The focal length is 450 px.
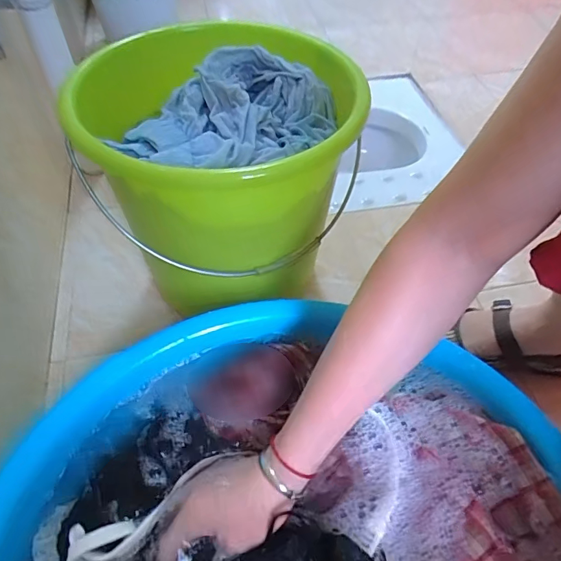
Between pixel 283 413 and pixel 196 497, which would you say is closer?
pixel 196 497

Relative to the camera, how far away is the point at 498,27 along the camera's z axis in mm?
1254

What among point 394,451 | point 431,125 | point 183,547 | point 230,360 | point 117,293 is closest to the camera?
point 183,547

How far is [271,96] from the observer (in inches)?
21.55

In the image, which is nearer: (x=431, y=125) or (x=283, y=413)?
(x=283, y=413)

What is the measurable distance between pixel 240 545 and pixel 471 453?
20.8 centimetres

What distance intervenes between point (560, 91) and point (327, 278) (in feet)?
1.60

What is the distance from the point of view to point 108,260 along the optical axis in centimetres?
70.8

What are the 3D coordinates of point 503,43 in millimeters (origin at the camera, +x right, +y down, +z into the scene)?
(617, -658, 1242)

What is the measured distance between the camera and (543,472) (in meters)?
0.37

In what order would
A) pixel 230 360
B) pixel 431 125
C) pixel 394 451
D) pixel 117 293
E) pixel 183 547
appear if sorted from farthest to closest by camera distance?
pixel 431 125 > pixel 117 293 > pixel 230 360 > pixel 394 451 > pixel 183 547

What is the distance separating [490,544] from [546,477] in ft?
0.25

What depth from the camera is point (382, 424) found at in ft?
1.34

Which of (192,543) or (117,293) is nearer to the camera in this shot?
(192,543)

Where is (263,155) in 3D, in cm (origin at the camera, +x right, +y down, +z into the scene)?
(-1.7, -13.1, 47.2)

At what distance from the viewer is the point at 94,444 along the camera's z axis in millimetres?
406

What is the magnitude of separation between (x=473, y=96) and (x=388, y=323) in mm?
889

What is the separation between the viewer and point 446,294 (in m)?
0.32

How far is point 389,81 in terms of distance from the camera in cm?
104.8

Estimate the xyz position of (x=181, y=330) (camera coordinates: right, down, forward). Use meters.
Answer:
(-0.097, 0.049, 0.437)

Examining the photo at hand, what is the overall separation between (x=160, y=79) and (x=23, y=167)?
235 mm

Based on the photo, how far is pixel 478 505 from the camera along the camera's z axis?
36.3 centimetres

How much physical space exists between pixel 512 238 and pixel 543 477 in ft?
0.71
